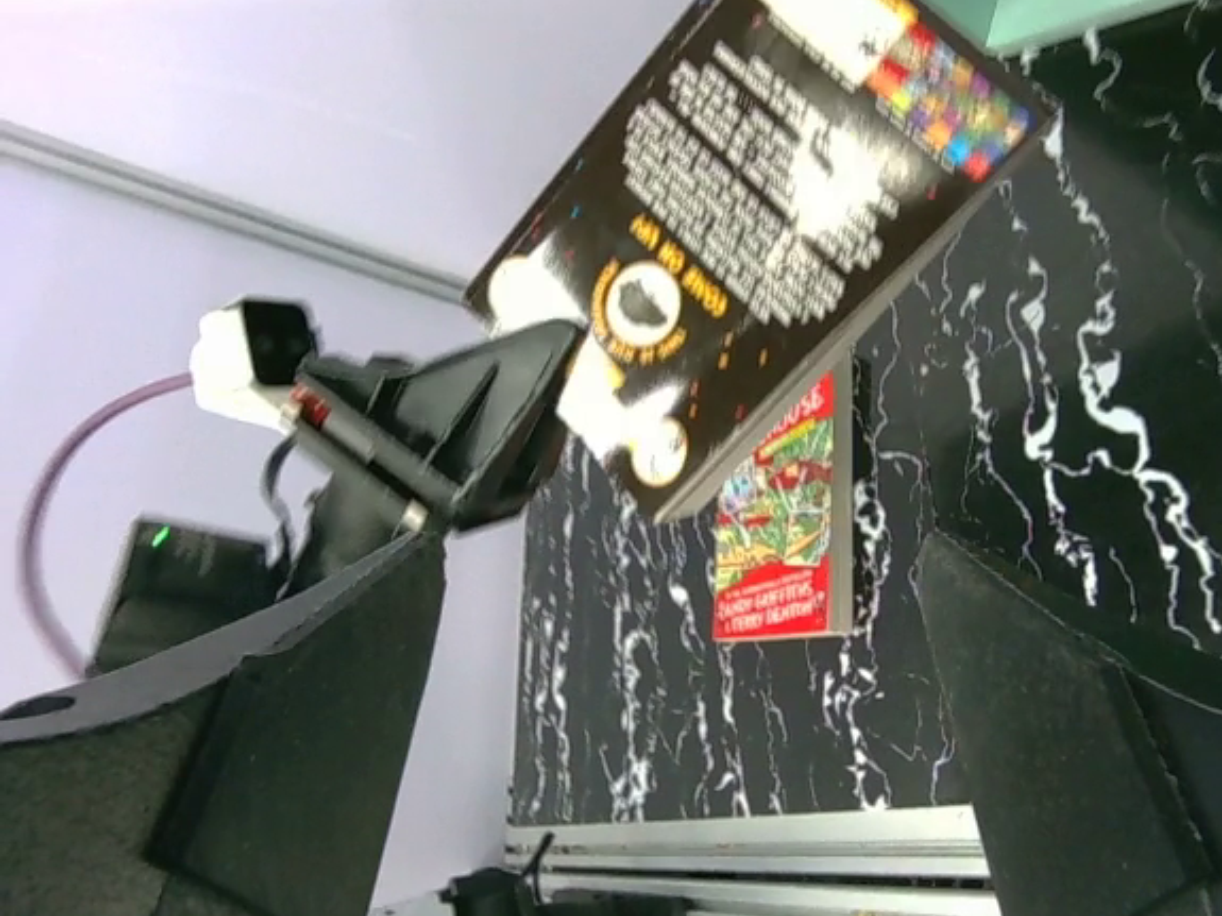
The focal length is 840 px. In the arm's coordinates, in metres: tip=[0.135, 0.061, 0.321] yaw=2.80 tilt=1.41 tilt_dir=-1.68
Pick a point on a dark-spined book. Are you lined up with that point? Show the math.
Dark-spined book: at (810, 134)
Spot straight below the gripper: right of the picture
Gap right in the picture ≈ -0.042 m
Gap up in the picture ≈ 0.180 m
Picture right, in the arm's axes = (cos(yaw), sin(yaw)) = (cos(2.80), sin(2.80)) = (-0.942, 0.335)
Picture up, in the arm's axes = (-sin(yaw), cos(yaw)) = (-0.335, -0.942)
Move = gap right × picture right + gap up × picture up = -0.042 × (-0.942, 0.335) + 0.180 × (-0.335, -0.942) = (-0.021, -0.184) m
New position = tip + move = (0.135, 0.061) + (-0.021, -0.184) = (0.114, -0.123) m
Length of the move = √((-0.021)² + (-0.184)²) = 0.185 m
Lined up (within 0.02 m)? 0.185 ≥ 0.02, so no
